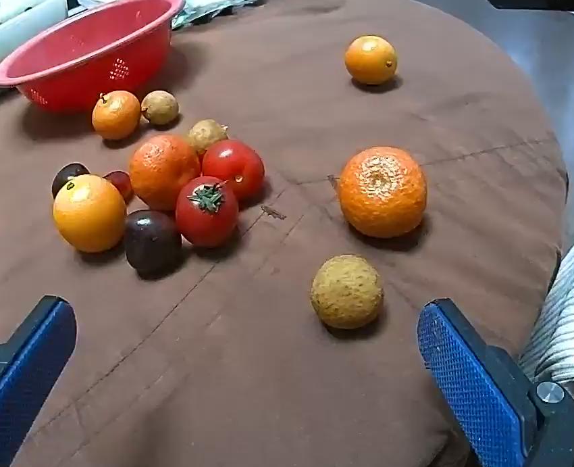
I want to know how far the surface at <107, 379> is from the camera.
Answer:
approx. 6 inches
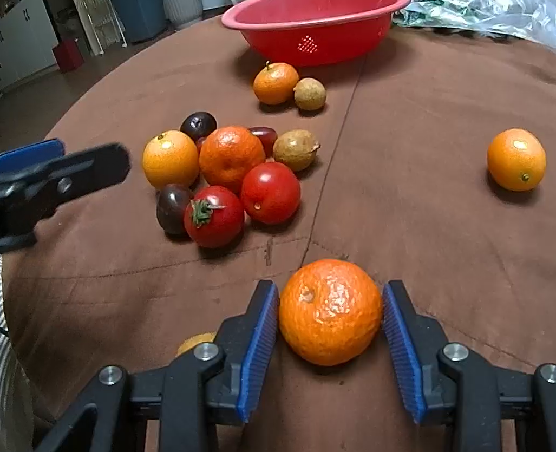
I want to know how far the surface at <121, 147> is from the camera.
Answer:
approx. 6 inches
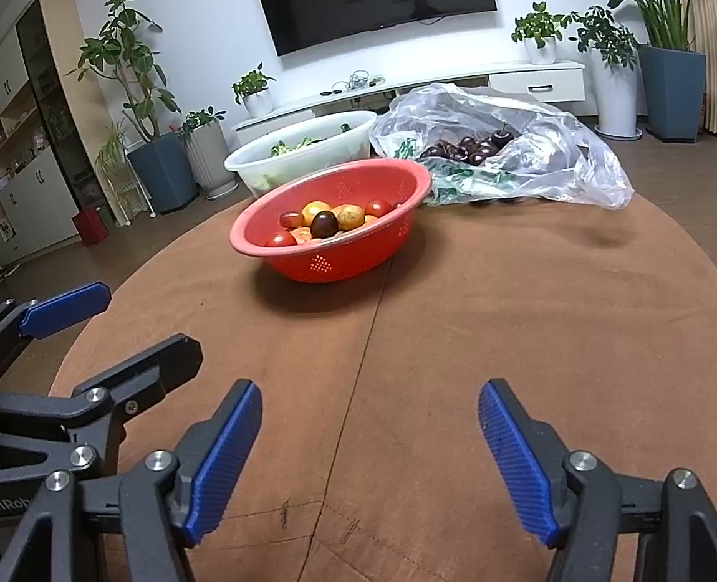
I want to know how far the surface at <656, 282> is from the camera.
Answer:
approx. 9 inches
